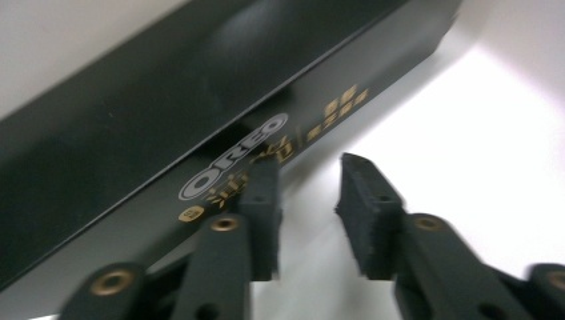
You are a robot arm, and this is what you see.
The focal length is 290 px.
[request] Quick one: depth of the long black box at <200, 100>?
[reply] 7 cm.
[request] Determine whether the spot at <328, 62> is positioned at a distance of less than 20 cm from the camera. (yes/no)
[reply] Yes.
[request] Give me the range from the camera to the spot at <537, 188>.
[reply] 11 cm.
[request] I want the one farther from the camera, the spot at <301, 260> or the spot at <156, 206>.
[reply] The spot at <301, 260>.
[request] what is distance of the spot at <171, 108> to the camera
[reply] 7 cm.
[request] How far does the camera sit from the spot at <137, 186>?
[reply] 7 cm.
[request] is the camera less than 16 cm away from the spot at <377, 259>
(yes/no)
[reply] Yes.
